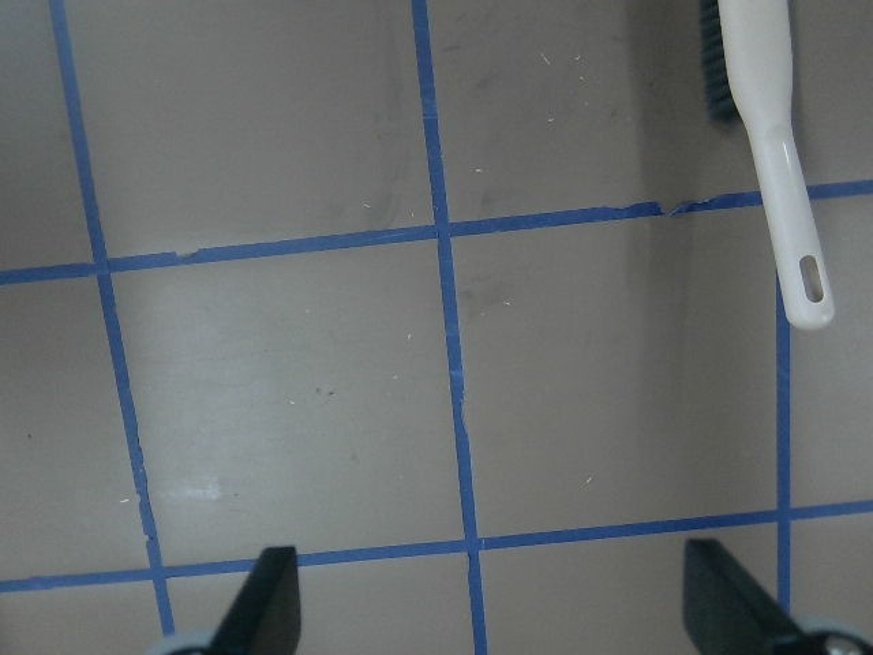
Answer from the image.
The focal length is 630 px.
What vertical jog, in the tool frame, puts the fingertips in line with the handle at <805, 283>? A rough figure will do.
It's 6 cm up in the gripper's frame.
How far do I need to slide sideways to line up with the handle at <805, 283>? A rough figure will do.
From here, 20 cm to the right.
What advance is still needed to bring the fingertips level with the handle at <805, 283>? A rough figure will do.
22 cm forward.
